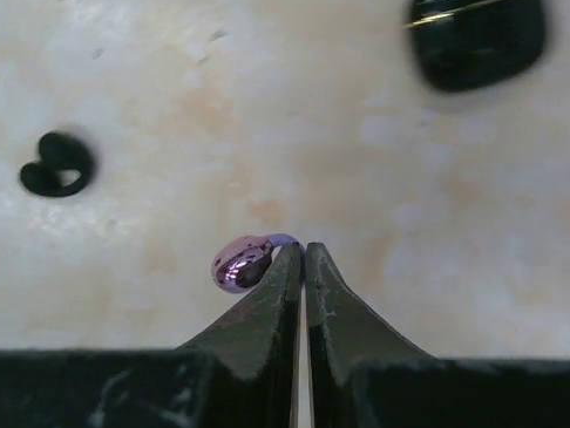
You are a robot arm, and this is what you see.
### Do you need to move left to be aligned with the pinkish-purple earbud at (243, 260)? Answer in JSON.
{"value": true}

